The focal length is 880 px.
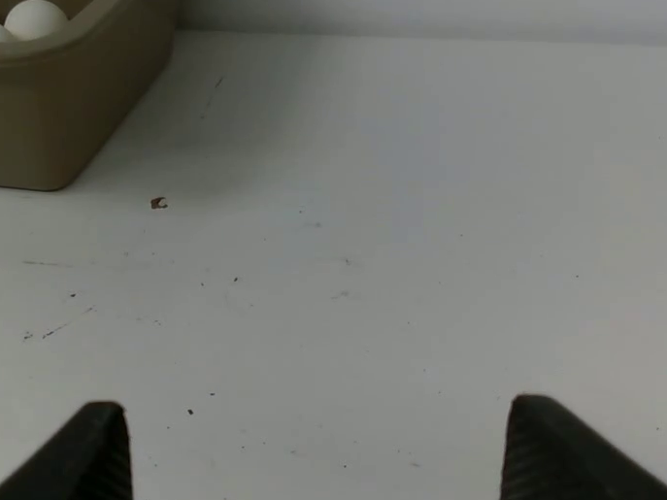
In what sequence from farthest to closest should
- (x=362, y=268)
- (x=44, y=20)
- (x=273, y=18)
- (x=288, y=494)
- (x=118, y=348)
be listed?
(x=273, y=18), (x=44, y=20), (x=362, y=268), (x=118, y=348), (x=288, y=494)

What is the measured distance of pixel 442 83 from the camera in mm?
525

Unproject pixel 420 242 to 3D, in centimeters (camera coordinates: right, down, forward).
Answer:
(4.0, -0.4, 40.5)

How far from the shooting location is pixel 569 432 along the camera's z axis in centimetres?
10.4

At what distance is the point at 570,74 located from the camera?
531 millimetres

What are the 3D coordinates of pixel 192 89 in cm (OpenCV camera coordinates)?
(-8.4, -9.6, 52.3)

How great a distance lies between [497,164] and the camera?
455 millimetres

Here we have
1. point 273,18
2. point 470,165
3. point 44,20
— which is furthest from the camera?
point 273,18

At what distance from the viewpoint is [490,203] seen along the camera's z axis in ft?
1.406

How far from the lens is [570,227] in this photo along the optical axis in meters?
0.412

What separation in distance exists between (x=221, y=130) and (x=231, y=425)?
21.4 centimetres

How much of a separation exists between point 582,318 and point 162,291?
0.175 metres

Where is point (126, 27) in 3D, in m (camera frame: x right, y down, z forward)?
(-0.107, -0.115, 0.449)

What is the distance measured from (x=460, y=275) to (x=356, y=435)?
0.330 ft

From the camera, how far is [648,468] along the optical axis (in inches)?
12.02

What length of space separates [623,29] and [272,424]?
38.8cm

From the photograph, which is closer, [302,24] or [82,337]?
[82,337]

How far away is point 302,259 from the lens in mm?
395

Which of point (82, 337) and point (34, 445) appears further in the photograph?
point (82, 337)

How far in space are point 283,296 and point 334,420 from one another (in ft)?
0.236

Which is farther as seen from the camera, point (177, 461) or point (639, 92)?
point (639, 92)

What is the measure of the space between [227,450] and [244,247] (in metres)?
0.117

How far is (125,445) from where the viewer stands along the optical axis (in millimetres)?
115
